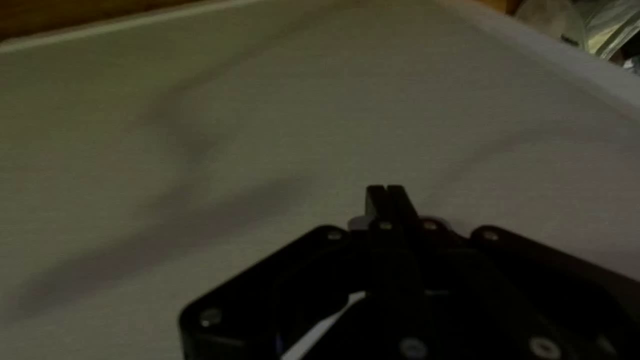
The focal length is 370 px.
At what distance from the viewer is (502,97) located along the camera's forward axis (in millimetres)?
412

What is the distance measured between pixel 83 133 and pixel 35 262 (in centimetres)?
19.8

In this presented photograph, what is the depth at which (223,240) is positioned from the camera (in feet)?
0.94

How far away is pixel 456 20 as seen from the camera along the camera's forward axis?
1.967 feet

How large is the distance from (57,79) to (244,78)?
0.31m

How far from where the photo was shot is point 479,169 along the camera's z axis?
323 millimetres

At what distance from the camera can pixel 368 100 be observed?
435 millimetres

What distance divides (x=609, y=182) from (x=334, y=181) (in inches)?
8.88

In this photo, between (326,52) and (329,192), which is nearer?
(329,192)

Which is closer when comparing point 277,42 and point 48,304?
point 48,304

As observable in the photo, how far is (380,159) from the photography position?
348 millimetres

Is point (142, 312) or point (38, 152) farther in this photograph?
point (38, 152)

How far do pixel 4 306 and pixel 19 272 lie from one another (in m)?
0.03

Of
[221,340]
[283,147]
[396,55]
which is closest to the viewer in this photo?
[221,340]

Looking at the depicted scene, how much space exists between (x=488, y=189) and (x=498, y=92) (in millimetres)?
172

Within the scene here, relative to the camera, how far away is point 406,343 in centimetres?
7.0

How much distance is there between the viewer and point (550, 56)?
47.5cm

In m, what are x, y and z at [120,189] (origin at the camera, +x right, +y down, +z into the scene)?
(-0.194, 0.008, 0.353)

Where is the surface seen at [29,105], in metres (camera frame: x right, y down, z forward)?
(-0.406, -0.106, 0.511)

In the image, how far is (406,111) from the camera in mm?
409

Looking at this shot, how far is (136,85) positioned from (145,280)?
1.186ft

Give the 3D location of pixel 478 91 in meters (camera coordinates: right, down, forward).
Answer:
(0.181, -0.104, 0.426)

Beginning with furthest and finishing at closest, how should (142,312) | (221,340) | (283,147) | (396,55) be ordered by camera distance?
(396,55) > (283,147) > (142,312) > (221,340)
